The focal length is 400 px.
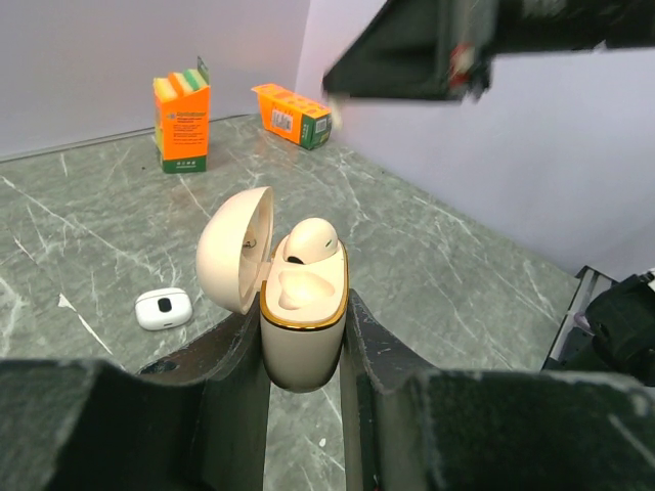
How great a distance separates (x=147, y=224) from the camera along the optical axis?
0.526m

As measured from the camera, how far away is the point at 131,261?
0.471m

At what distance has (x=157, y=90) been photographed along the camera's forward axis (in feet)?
1.885

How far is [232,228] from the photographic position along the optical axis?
9.9cm

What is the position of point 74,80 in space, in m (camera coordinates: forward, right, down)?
(0.603, -0.383, -0.255)

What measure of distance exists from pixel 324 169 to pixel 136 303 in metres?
0.446

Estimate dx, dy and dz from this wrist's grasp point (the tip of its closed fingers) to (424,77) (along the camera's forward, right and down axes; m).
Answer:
(0.076, 0.061, -0.114)

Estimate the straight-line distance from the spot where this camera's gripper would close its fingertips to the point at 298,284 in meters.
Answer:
0.039

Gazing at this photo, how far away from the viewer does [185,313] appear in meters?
0.410

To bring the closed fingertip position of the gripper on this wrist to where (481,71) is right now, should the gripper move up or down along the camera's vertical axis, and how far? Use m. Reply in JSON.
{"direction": "up", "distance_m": 0.111}

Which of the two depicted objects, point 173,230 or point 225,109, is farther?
point 225,109

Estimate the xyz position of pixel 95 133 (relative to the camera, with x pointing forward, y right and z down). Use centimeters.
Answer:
(67.3, -39.1, -19.5)

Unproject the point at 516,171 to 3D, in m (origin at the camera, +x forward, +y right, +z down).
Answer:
(0.699, 0.334, -0.135)

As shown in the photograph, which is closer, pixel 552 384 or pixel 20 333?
pixel 552 384

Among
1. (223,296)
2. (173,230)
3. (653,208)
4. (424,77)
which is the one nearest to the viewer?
(223,296)

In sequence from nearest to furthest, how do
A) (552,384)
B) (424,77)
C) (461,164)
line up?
(552,384) → (424,77) → (461,164)

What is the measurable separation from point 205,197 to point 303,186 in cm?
16.9

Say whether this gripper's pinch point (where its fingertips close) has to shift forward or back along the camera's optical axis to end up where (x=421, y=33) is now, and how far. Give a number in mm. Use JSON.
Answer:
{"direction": "forward", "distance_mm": 73}

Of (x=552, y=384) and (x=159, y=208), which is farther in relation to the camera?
(x=159, y=208)

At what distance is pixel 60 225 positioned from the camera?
491 millimetres

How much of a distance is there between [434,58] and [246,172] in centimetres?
50.1

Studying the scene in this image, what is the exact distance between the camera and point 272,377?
0.111 meters

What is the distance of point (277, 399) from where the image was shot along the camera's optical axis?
14.93 inches

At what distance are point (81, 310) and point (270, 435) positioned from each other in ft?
0.758

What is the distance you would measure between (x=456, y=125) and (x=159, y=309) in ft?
1.973

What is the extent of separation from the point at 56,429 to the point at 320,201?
2.101ft

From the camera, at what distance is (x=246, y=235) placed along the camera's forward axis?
10.8cm
